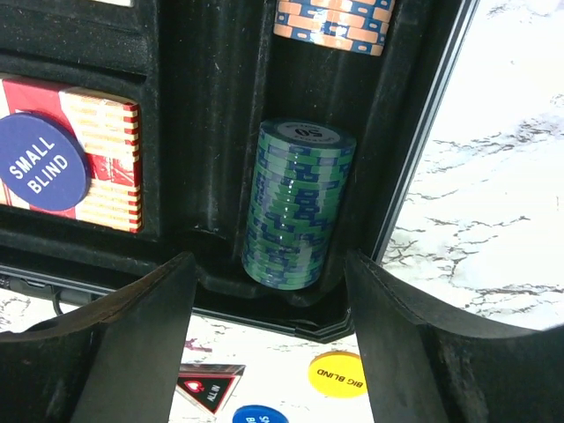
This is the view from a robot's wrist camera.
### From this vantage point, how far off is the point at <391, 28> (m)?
0.115 meters

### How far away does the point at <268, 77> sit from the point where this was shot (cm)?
13.6 centimeters

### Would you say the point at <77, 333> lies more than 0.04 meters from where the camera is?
Yes

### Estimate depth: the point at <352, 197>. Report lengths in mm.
143 millimeters

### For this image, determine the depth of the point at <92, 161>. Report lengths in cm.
15.9 centimeters

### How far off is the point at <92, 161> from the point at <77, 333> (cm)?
11.8 centimeters

